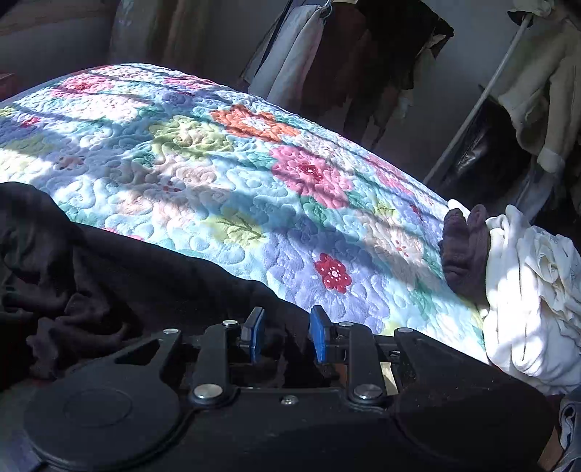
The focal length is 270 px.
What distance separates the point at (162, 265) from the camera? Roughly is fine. About 8 in
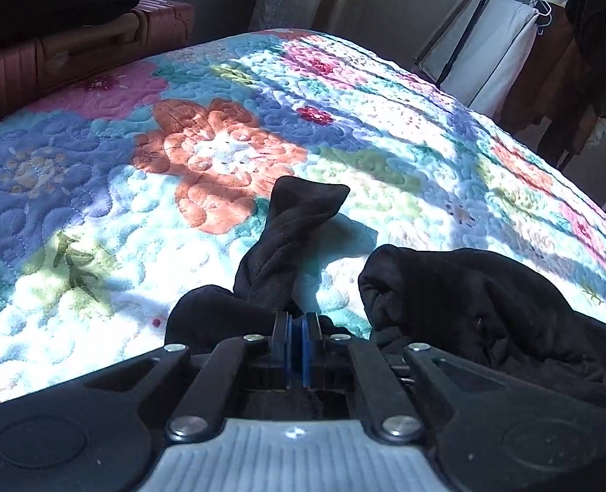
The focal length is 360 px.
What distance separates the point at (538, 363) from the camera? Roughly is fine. About 10 in
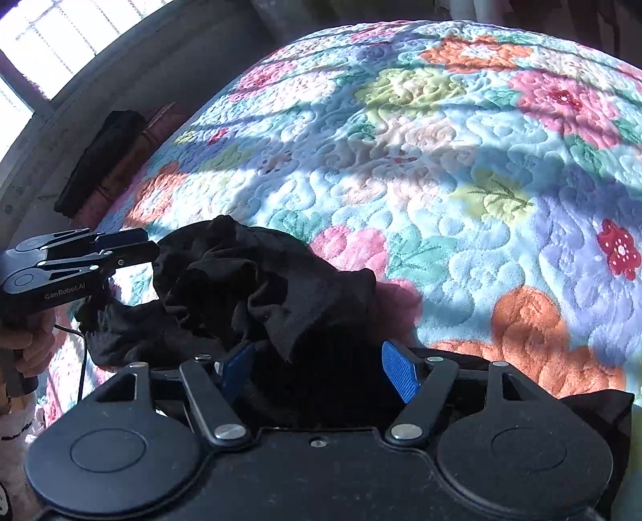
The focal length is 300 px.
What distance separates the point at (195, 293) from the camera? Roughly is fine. About 8 in
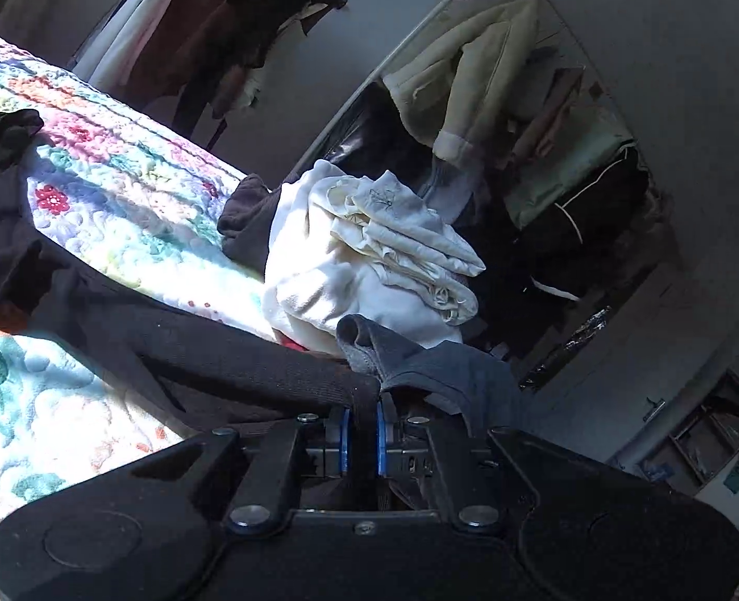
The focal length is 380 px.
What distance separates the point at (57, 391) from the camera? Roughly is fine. About 7 in
